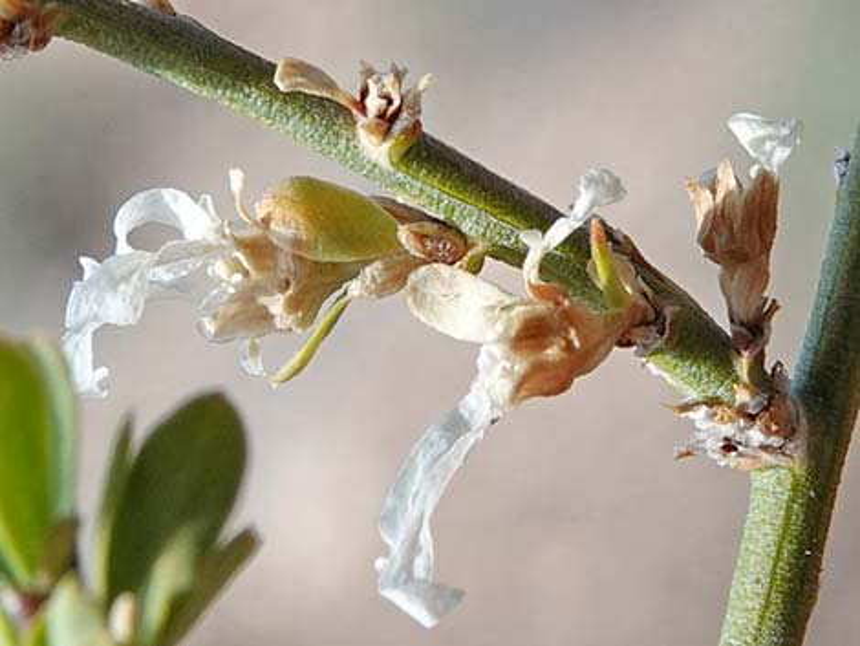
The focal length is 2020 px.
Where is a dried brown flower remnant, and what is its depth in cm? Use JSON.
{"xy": [749, 304], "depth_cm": 6.3}
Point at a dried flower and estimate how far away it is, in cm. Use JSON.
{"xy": [502, 379], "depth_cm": 5.8}
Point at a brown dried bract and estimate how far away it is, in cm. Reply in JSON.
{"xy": [740, 246], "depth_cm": 6.4}
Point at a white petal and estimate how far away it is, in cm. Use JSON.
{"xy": [421, 507], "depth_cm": 5.8}
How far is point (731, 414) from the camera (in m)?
0.061
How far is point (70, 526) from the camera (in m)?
0.041
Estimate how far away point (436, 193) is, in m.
0.060
